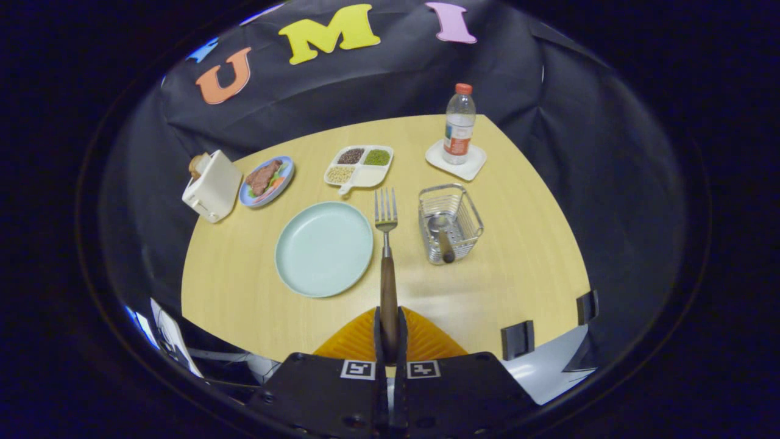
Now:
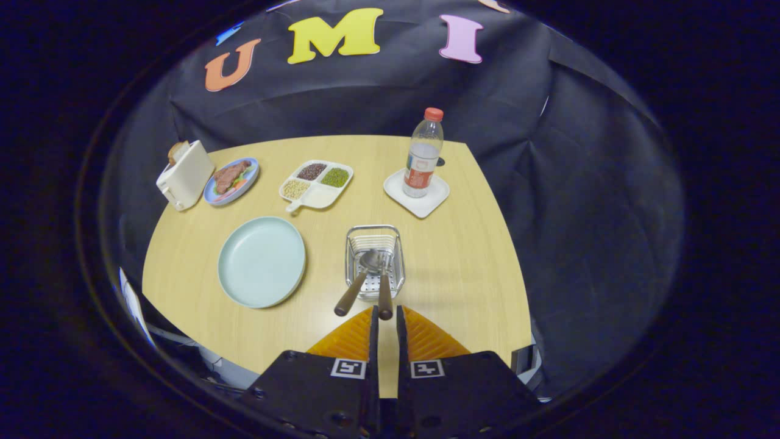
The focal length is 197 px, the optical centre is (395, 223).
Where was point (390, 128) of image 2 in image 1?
[409, 110]
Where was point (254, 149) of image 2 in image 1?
[279, 150]
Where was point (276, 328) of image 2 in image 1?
[352, 314]
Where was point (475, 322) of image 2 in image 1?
[540, 268]
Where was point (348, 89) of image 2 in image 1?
[361, 79]
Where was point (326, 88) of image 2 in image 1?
[338, 81]
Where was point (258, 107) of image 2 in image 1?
[271, 110]
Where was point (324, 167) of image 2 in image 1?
[362, 150]
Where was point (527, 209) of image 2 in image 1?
[552, 170]
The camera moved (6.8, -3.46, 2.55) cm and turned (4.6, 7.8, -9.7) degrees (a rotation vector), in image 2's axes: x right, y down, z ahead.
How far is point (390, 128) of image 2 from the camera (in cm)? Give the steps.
In image 1: (409, 110)
Lens distortion: too large to triangulate
Estimated depth ~ 69.3 cm
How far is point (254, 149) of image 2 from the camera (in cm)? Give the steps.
In image 1: (279, 150)
Lens distortion: too large to triangulate
Estimated depth ~ 56.1 cm
